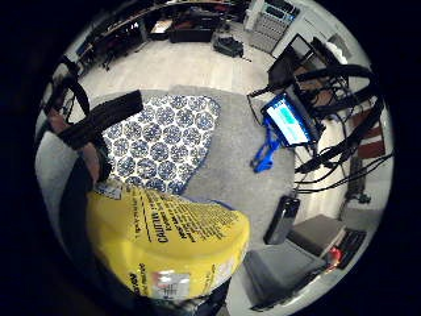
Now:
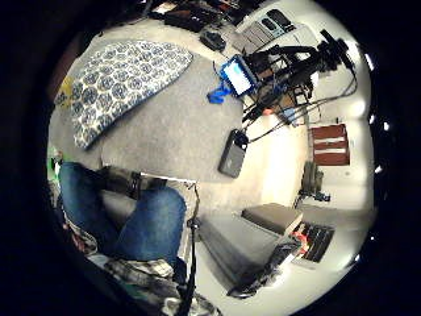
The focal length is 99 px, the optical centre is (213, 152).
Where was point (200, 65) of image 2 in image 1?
[233, 110]
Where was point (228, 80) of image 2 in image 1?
[274, 125]
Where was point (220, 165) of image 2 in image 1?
[266, 236]
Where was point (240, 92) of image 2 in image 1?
[292, 142]
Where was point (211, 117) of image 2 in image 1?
[258, 193]
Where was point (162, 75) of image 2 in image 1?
[186, 156]
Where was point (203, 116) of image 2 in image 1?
[248, 194]
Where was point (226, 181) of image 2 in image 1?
[271, 246]
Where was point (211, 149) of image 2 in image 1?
[258, 225]
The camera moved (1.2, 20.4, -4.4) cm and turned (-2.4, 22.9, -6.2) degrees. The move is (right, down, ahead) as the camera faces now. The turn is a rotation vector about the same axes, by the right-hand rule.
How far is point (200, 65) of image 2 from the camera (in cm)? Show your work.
In image 1: (233, 110)
Lens distortion: too large to triangulate
Depth: about 28.6 cm
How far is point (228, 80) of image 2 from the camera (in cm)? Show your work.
In image 1: (274, 125)
Lens distortion: too large to triangulate
Depth: about 32.8 cm
